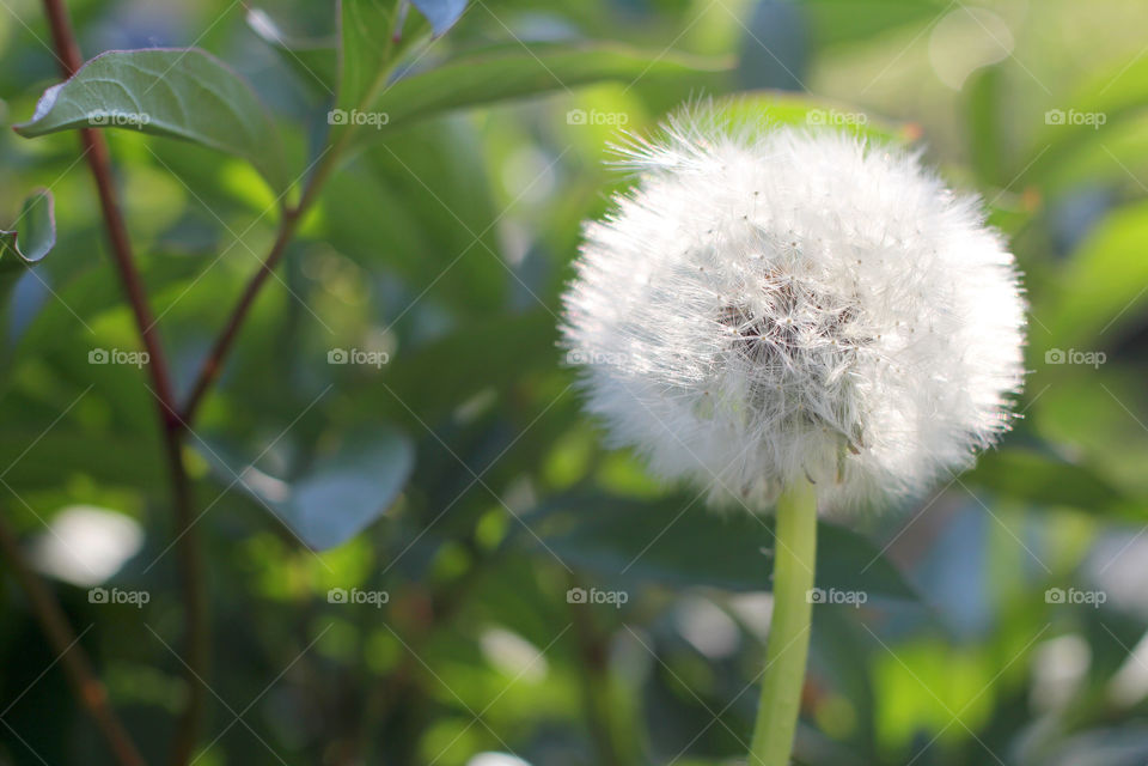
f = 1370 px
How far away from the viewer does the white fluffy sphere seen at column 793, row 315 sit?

about 6.0 in

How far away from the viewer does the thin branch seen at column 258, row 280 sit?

about 6.7 in

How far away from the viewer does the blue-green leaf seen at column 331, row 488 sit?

about 7.1 in

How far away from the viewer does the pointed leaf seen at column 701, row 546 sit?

about 7.4 in

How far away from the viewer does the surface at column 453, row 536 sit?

about 8.3 in

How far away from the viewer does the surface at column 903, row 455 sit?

about 6.2 in

